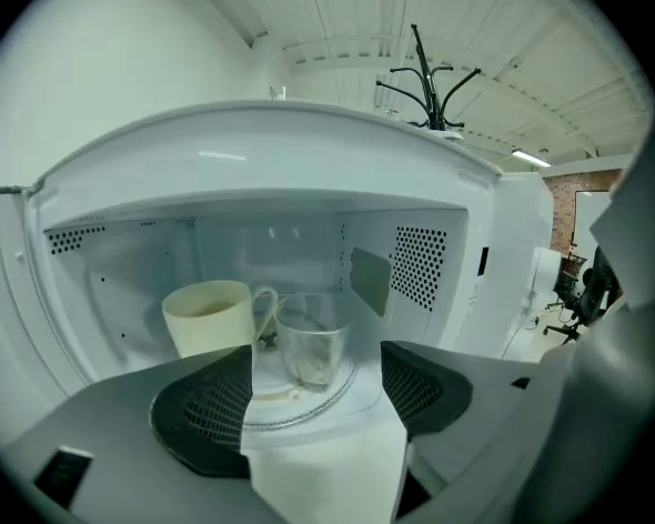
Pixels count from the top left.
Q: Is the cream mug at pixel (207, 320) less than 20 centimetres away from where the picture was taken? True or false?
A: true
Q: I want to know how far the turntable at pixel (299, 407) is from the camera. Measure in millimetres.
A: Maybe 122 millimetres.
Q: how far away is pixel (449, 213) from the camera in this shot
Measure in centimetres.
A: Close to 10.1 centimetres.
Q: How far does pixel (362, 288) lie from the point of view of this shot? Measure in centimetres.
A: About 24.2 centimetres from the camera.
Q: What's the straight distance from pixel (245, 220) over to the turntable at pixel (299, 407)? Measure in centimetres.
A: They're about 29.3 centimetres apart.
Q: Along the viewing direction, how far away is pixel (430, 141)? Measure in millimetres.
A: 67 millimetres, roughly.
